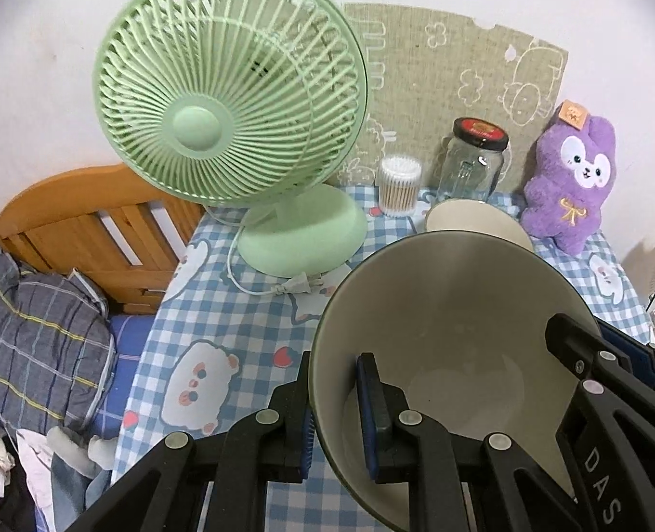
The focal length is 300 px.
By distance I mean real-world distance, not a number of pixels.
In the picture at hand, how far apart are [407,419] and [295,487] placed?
19.4 cm

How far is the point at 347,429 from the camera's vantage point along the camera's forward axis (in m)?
0.097

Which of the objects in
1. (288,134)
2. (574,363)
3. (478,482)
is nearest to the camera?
(478,482)

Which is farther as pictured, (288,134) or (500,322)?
(288,134)

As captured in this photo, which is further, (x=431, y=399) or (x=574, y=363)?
(x=431, y=399)

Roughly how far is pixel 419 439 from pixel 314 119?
0.576 ft

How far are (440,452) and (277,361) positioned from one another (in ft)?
0.773

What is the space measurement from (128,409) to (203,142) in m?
0.279

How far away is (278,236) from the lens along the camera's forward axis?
0.360 m

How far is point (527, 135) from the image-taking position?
1.125 ft

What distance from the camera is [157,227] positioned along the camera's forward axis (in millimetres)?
532

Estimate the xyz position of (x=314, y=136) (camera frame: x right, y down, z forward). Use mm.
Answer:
(-9, -86, 182)

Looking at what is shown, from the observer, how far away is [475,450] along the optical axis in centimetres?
6.2

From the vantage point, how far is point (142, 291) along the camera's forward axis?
2.291ft

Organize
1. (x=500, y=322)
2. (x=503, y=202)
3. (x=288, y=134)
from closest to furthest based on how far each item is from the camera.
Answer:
(x=500, y=322), (x=288, y=134), (x=503, y=202)

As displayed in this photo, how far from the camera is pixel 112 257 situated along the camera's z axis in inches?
23.59

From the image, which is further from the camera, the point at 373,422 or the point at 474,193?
the point at 474,193

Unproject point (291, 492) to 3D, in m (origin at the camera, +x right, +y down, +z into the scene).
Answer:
(-0.032, 0.188, 0.193)

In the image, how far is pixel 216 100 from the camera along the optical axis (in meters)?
0.147

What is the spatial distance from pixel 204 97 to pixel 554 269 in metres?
0.206

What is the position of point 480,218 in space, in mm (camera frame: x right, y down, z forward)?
(180, -58, 314)

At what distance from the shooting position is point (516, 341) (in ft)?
0.414

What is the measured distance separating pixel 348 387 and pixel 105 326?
79.4 centimetres
